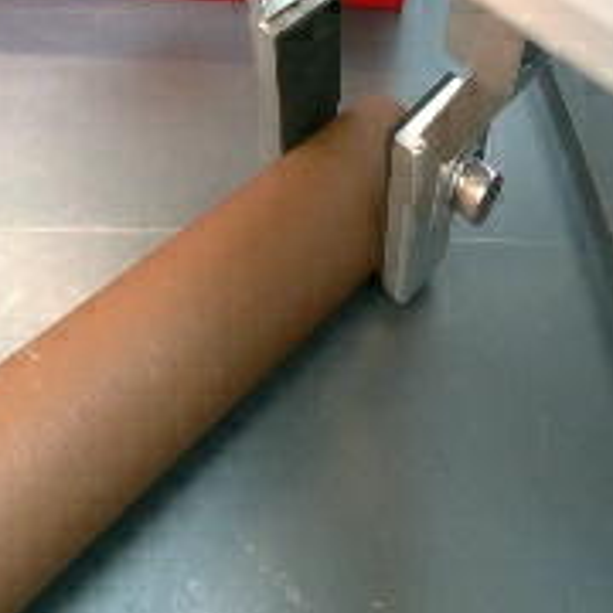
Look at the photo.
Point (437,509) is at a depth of 116 mm.
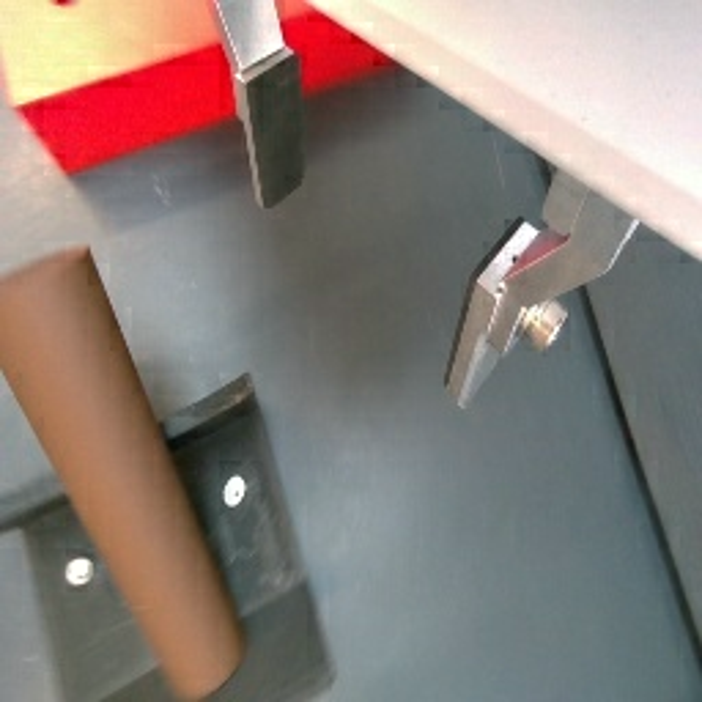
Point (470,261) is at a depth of 264 mm.
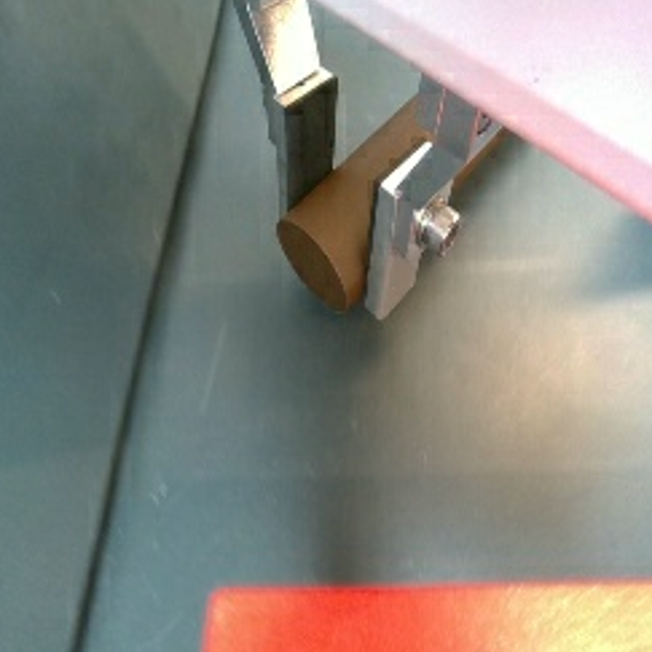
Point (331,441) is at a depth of 139 mm.
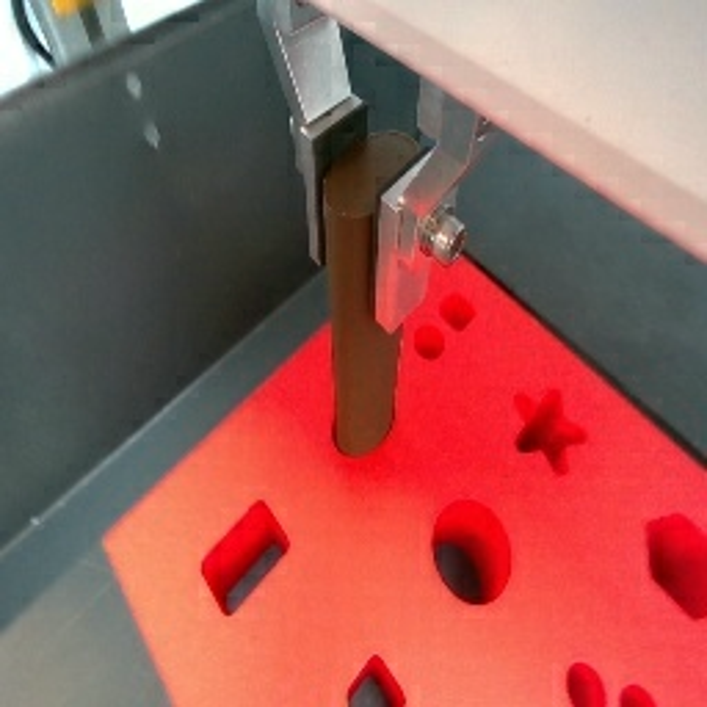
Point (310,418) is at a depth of 221 mm.
